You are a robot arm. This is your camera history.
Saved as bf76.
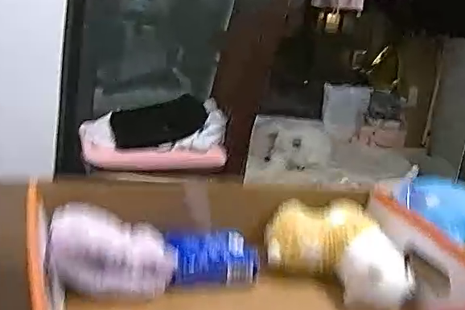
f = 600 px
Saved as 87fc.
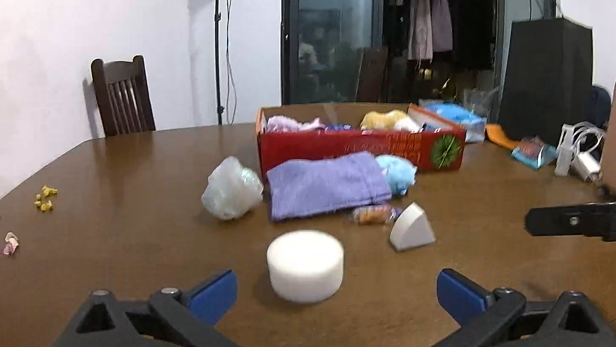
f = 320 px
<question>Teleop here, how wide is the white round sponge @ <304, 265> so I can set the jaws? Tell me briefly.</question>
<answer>Around 5.7 centimetres, I'd say.</answer>
